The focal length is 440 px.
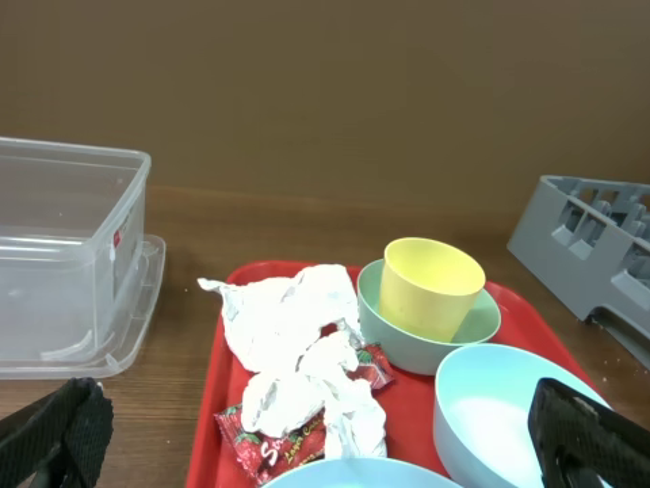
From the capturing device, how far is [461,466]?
246mm

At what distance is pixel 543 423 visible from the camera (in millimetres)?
89

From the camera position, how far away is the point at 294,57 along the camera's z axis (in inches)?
21.15

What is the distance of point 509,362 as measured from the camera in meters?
0.318

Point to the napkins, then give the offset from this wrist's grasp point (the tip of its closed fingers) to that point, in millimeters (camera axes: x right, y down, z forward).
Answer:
(291, 319), offset (-26, 29, 271)

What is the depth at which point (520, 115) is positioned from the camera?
0.621 m

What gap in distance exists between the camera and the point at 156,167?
1.885 ft

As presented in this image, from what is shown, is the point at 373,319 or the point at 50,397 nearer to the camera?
the point at 50,397

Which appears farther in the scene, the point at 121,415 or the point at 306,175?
the point at 306,175

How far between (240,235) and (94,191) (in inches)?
6.24

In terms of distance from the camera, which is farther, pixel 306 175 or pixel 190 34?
pixel 306 175

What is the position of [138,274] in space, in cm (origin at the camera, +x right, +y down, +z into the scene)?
(-16.9, 2.8, 39.6)

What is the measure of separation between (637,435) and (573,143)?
695 millimetres

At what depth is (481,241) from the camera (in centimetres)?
59.0

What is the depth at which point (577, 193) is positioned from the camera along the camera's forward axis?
0.566 m

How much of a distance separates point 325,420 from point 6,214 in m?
0.367

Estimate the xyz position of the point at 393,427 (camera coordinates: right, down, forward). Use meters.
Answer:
(0.047, 0.127, 0.303)

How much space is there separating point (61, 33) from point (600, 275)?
633mm
